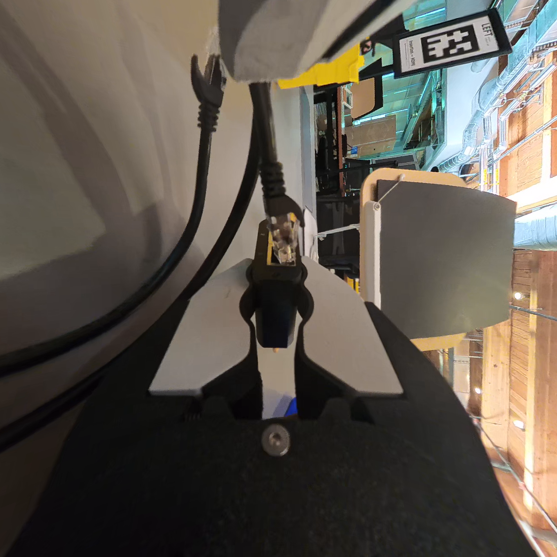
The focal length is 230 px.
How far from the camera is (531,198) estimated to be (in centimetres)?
295.7

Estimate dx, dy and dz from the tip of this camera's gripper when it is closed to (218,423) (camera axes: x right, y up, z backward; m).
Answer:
(-0.012, -0.042, 0.092)

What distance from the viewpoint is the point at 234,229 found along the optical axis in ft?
0.36

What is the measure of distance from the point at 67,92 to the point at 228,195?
0.368 ft

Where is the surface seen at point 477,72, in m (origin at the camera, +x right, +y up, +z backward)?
(3.494, 3.611, -4.094)

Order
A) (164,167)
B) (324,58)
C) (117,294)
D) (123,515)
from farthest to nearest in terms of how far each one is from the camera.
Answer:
(164,167)
(117,294)
(324,58)
(123,515)

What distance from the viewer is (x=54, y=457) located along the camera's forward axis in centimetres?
7.8

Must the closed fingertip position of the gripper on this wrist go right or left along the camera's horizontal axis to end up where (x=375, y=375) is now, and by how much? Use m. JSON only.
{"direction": "right", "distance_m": 0.028}

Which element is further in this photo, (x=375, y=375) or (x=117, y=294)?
(x=117, y=294)

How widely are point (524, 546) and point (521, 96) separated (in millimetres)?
5353

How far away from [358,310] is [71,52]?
142 mm

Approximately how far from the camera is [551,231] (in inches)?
89.82

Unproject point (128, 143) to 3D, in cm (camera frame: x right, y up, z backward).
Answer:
(-6.8, 6.1, -10.6)

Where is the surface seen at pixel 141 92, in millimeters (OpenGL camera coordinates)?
(-67, 90, -113)

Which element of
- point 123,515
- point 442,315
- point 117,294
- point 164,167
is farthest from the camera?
point 442,315

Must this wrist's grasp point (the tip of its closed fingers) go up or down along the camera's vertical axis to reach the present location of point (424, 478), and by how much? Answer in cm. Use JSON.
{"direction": "down", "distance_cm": 4.8}

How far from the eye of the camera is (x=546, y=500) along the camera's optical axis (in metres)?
3.27

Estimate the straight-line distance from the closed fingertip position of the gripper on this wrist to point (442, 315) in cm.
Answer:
45.5

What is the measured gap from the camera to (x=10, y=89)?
70 mm

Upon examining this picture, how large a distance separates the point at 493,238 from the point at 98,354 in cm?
70.2

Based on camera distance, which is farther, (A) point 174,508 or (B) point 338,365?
(B) point 338,365

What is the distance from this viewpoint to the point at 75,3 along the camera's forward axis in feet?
0.28

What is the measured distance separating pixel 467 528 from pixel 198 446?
1.94 inches

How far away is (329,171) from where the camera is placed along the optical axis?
191.6 centimetres

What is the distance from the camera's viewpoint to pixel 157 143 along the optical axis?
0.12 meters

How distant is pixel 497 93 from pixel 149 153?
544.5 cm

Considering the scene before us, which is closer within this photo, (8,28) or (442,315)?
(8,28)
